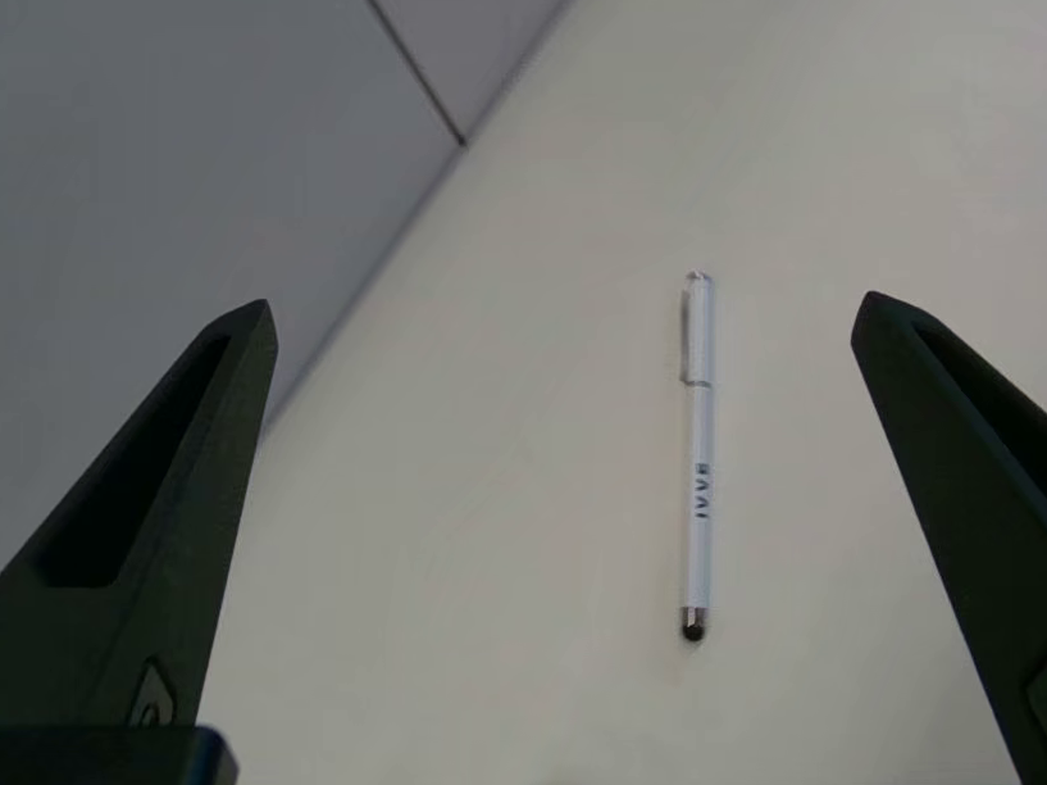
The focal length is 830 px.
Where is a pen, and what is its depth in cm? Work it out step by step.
Position in the image: (700, 453)
Endpoints: (697, 271), (697, 641)
Span in the image = 641 - 271 = 370 px
Physical span ≈ 14.8 cm
Distance = focal length · physical span / span in the image = 830 · 14.8 / 370 = 33.2 cm
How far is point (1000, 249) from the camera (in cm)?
30.9
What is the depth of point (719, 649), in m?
0.288
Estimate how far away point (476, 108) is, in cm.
42.4
